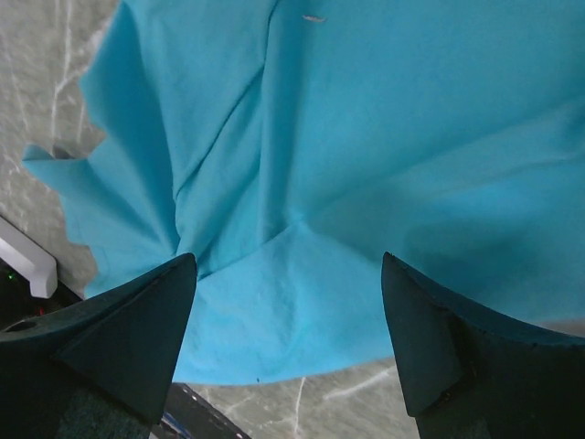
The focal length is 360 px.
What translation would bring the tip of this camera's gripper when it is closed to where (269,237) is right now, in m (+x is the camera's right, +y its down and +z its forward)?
(-0.011, -0.008, 0.045)

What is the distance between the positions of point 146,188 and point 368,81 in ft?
0.491

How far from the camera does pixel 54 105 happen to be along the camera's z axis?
0.264 meters

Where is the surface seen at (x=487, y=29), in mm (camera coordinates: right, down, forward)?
(61, -61, 116)

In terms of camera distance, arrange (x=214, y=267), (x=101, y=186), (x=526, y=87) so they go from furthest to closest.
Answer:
(x=101, y=186) → (x=214, y=267) → (x=526, y=87)

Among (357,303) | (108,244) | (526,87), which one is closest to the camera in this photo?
(526,87)

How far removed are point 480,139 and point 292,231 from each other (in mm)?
97

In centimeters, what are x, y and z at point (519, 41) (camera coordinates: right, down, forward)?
(7.0, -5.6, 11.3)

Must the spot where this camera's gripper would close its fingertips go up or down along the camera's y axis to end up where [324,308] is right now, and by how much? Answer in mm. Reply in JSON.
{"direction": "down", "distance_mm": 31}

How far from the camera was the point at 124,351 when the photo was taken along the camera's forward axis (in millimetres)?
89

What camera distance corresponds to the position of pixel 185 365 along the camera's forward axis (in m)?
0.291

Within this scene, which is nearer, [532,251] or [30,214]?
[532,251]

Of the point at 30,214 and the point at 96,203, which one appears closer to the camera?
the point at 96,203

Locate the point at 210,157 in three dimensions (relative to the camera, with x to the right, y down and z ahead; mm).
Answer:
(-49, -33, 197)

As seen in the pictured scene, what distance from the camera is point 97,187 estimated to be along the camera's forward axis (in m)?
0.254

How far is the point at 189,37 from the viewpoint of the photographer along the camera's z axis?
0.575ft

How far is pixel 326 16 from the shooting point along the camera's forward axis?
0.459 feet

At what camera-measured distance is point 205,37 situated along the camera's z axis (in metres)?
0.171

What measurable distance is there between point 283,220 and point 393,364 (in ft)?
0.318

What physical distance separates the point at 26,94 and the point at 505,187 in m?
0.337

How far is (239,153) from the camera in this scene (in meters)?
0.187

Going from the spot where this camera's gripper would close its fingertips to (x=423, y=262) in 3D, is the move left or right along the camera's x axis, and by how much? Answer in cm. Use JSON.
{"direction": "right", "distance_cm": 5.9}

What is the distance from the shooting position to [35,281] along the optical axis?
34.9 centimetres

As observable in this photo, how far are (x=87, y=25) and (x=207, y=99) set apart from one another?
10.1 centimetres

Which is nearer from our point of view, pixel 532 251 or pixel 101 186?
pixel 532 251

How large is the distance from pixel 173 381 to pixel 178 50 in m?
0.270

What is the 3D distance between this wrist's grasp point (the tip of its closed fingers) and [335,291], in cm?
5.0
